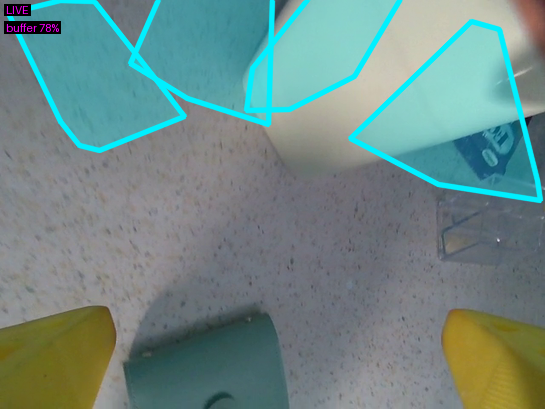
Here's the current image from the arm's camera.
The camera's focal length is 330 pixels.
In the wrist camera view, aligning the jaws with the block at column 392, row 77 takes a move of 0.055 m right and 0.055 m up.
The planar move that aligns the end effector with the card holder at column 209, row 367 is 0.045 m left and 0.125 m down.
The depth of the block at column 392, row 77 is 0.160 m.
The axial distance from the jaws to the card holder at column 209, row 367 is 0.079 m.
